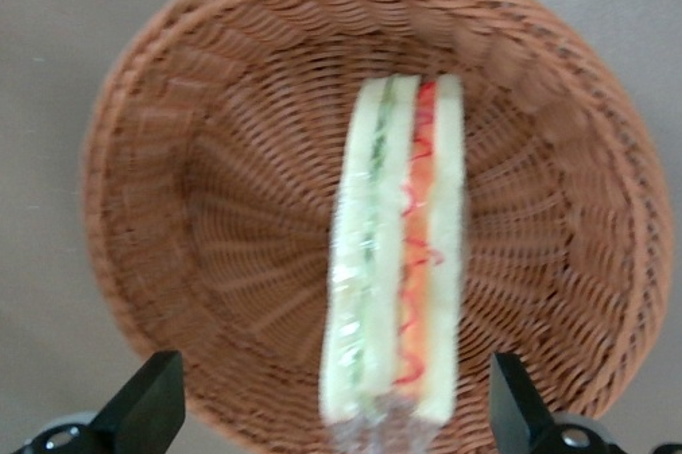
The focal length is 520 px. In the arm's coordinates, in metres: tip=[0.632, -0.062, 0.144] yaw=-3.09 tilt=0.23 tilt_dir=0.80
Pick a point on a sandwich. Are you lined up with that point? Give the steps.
Sandwich: at (398, 267)
Spot straight below the gripper: (364, 298)
Error right in the picture ≈ 0.011 m
Error up in the picture ≈ 0.008 m
Picture right, in the arm's axes = (cos(yaw), sin(yaw)) = (cos(-3.09), sin(-3.09)) = (-0.999, -0.052)
Picture up, in the arm's axes = (-sin(yaw), cos(yaw)) = (0.052, -0.999)
Move = error right × picture right + error up × picture up = 0.011 × (-0.999, -0.052) + 0.008 × (0.052, -0.999) = (-0.011, -0.009) m
New position = tip + move = (0.632, -0.062) + (-0.011, -0.009) = (0.621, -0.071) m
Distance to move = √((-0.011)² + (-0.009)²) = 0.014 m
Lined up (within 0.02 m)? 0.014 < 0.02, so yes
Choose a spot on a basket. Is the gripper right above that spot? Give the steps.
Basket: at (148, 213)
Spot straight below the gripper: (364, 298)
Error right in the picture ≈ -0.140 m
Error up in the picture ≈ -0.002 m
Picture right, in the arm's axes = (cos(yaw), sin(yaw)) = (cos(-3.09), sin(-3.09)) = (-0.999, -0.052)
Picture up, in the arm's axes = (-sin(yaw), cos(yaw)) = (0.052, -0.999)
Move = error right × picture right + error up × picture up = -0.140 × (-0.999, -0.052) + (-0.002) × (0.052, -0.999) = (0.140, 0.009) m
New position = tip + move = (0.632, -0.062) + (0.140, 0.009) = (0.772, -0.053) m
Distance to move = √(0.140² + 0.009²) = 0.140 m
Lined up (within 0.02 m)? 0.140 ≥ 0.02, so no
